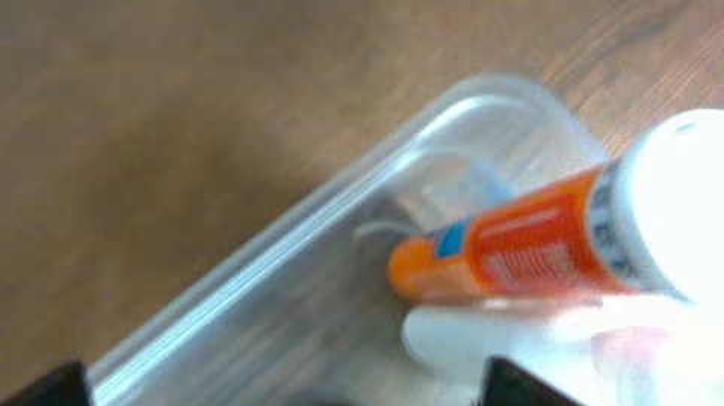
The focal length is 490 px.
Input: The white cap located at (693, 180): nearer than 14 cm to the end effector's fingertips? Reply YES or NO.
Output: YES
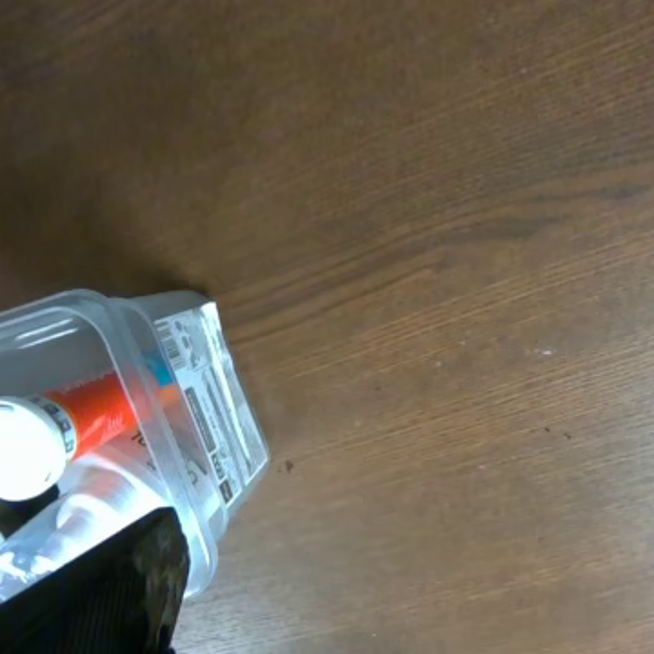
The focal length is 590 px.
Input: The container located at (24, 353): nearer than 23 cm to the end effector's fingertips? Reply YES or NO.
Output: NO
